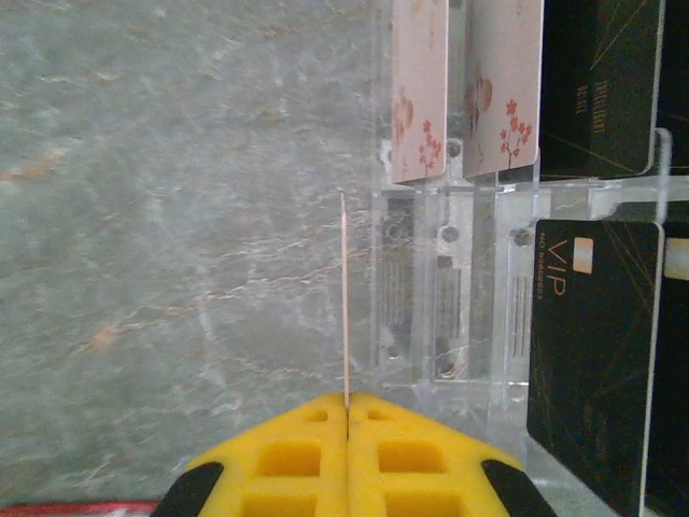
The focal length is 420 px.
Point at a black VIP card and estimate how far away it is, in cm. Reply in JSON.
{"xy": [596, 269], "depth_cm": 13.0}
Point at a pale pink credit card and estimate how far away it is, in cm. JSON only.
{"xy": [420, 21], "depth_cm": 17.4}
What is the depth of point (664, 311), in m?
0.111
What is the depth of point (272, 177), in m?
0.216
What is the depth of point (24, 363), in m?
0.244
